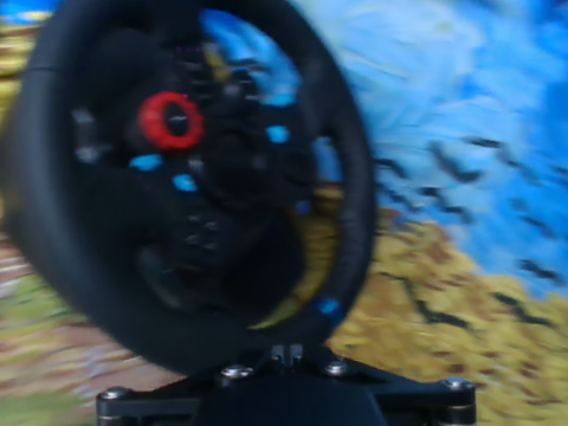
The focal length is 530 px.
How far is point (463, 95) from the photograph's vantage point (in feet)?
1.795

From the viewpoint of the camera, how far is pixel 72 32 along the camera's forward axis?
0.277m

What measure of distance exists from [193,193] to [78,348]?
31.7 cm

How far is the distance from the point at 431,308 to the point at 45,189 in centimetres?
47.0

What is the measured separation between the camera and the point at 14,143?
0.265m

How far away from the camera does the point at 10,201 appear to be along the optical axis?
42.3 centimetres

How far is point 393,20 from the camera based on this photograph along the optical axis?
0.513 m

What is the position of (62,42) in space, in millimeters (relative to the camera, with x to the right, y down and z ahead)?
(-112, -86, 273)

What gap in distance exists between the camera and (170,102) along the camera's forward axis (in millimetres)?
327

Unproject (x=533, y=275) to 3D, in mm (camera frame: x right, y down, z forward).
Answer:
(290, 72, 619)

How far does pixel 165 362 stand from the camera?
28.6cm

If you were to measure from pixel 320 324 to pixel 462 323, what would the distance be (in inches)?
12.61

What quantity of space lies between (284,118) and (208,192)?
0.323 ft

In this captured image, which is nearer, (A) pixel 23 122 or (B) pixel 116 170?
(A) pixel 23 122

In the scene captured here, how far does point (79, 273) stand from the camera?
26.1 cm

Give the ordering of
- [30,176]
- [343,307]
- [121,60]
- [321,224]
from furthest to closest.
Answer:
[321,224] > [343,307] > [121,60] > [30,176]

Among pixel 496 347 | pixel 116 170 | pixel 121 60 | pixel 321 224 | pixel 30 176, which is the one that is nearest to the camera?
pixel 30 176

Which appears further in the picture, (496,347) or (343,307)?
(496,347)

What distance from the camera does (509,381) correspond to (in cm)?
65.5

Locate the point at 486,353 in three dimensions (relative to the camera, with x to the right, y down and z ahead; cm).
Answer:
(24.4, 16.8, 64.1)

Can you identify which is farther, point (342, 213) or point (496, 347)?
point (496, 347)

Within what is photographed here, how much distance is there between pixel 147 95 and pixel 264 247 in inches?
7.14

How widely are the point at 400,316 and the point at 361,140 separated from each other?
25.4cm
